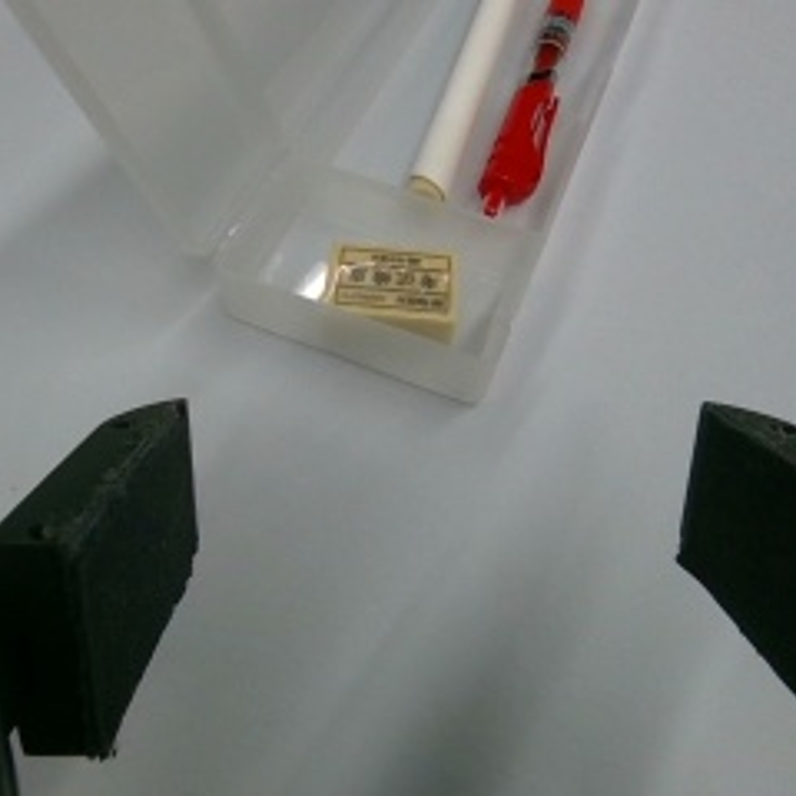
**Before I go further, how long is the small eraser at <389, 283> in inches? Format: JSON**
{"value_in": 1.3}

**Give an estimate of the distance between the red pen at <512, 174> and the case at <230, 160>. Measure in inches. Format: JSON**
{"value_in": 3.1}

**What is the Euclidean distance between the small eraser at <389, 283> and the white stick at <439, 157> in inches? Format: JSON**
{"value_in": 2.0}

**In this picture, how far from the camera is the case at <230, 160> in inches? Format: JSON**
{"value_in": 7.2}

